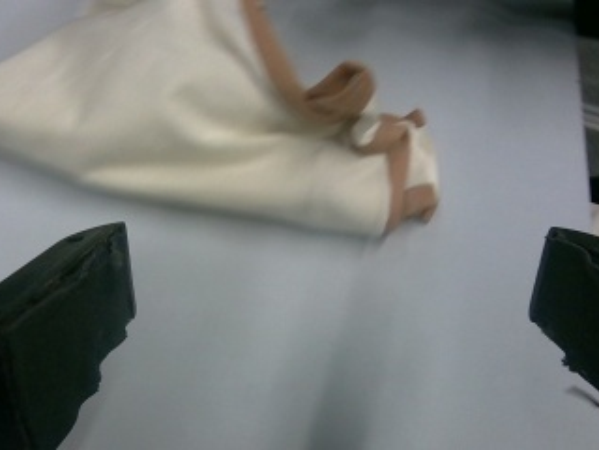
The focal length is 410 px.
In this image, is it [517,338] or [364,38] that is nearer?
[517,338]

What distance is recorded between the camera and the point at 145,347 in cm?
16.1

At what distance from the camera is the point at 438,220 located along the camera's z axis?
20.2 centimetres

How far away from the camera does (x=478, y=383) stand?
0.526ft

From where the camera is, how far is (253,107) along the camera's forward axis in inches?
7.22

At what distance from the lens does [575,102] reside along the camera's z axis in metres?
0.262

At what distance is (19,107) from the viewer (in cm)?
19.1

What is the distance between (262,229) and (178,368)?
0.071 metres

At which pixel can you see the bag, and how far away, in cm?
[178, 132], 18.0 cm

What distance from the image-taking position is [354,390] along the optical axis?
0.157m

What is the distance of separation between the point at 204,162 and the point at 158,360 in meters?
0.089

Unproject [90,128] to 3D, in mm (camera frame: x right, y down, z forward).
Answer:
(-95, -44, 183)

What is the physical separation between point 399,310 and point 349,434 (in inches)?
2.13

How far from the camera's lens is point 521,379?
0.163 m

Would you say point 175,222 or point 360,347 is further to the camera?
point 175,222

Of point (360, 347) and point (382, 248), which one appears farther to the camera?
point (382, 248)

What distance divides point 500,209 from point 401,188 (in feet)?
0.200

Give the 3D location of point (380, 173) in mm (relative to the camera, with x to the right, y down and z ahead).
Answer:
(37, -23, 184)
